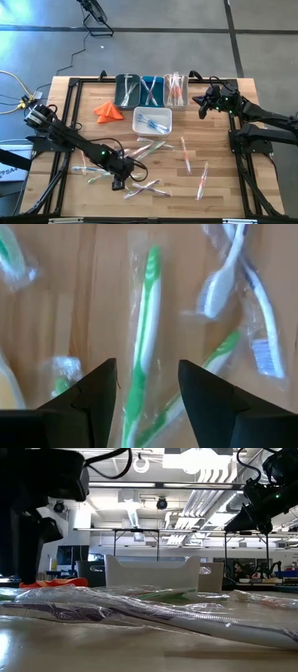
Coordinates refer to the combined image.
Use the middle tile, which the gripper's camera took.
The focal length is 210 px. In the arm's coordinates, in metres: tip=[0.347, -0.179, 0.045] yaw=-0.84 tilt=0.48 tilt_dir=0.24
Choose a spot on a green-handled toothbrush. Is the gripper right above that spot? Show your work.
Green-handled toothbrush: pixel (143, 340)
Going straight down, the gripper lands at: (137, 368)
Error right in the picture ≈ 0.003 m
Error up in the picture ≈ 0.017 m
Picture right, in the arm's axes = (cos(yaw), sin(yaw)) = (cos(-0.84), sin(-0.84)) = (0.667, -0.745)
Picture up, in the arm's axes = (-sin(yaw), cos(yaw)) = (0.745, 0.667)
Move = error right · picture right + error up · picture up = 0.003 · (0.667, -0.745) + 0.017 · (0.745, 0.667) = (0.015, 0.009) m
New position = tip + move = (0.347, -0.179) + (0.015, 0.009) = (0.362, -0.170) m
Length of the move = √(0.015² + 0.009²) = 0.017 m
Lined up (within 0.02 m)? 0.017 < 0.02, so yes
